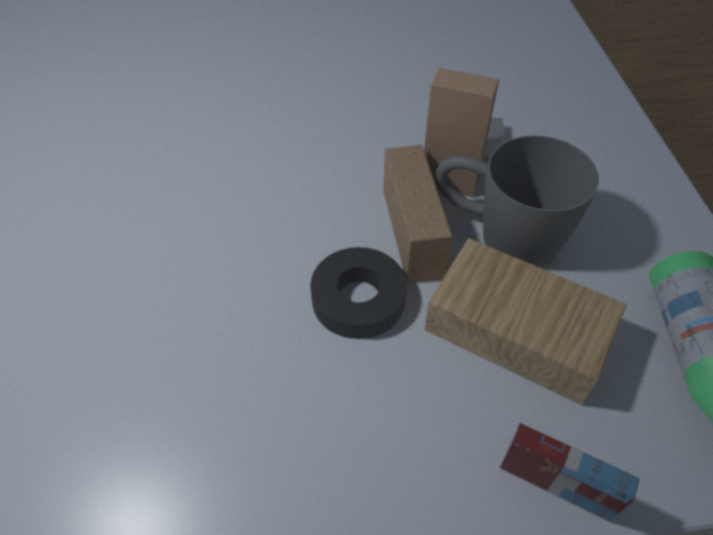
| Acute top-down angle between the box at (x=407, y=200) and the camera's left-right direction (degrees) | 81° |
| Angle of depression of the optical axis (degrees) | 52° |
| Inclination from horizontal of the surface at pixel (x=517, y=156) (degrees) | 86° |
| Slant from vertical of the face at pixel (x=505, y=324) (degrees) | 90° |
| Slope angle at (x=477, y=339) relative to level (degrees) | 90° |
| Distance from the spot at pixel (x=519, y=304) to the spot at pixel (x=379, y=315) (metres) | 0.096 m |
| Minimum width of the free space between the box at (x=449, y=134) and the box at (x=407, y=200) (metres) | 0.004 m |
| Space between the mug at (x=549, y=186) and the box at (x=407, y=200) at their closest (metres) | 0.005 m |
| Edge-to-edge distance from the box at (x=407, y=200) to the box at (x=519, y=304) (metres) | 0.007 m |
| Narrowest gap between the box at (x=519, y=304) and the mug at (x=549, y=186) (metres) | 0.016 m |
